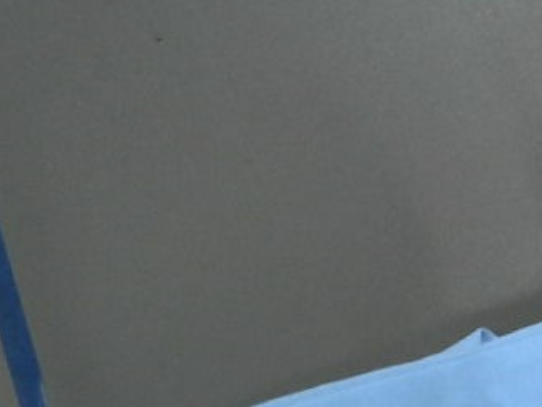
At what distance from the camera does the spot at (186,32) appear (centimetres)?
=> 25.6 cm
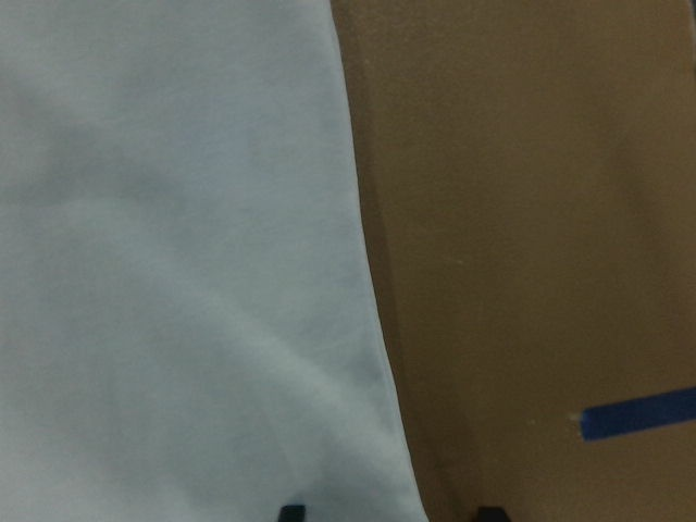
At what distance from the camera does the spot at (494,488) appear (centimetres)?
=> 15.1 cm
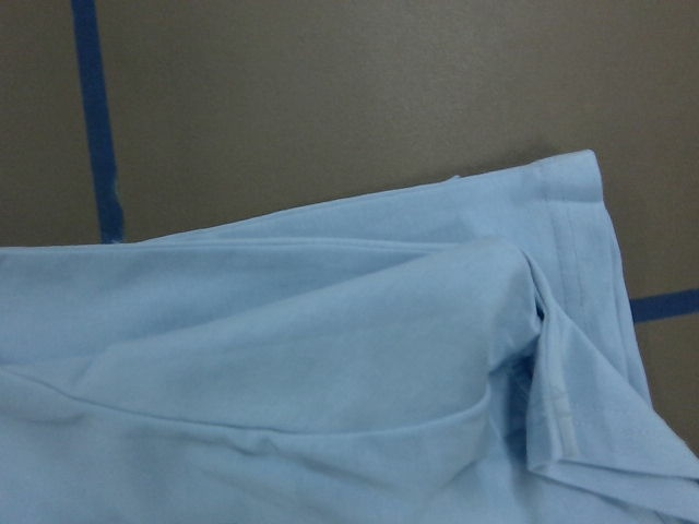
At what distance from the camera does the spot at (110,451) appear (centimetres)?
=> 19.5 cm
